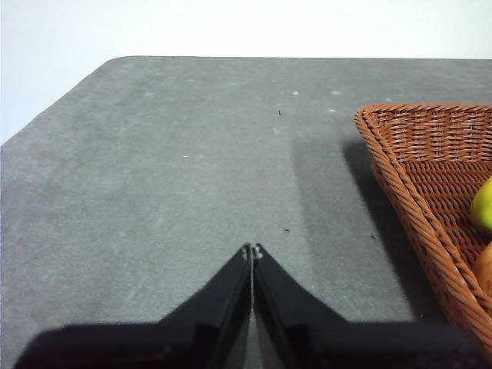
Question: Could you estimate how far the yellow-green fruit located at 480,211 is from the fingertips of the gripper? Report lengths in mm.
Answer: 219

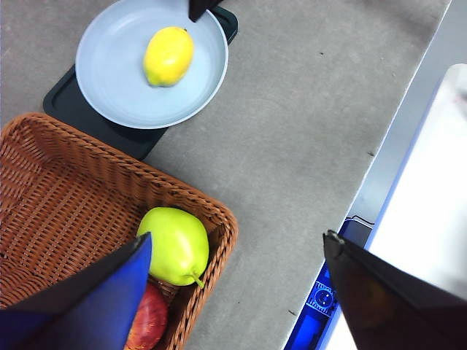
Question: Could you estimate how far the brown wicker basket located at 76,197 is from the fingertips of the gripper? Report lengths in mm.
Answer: 338

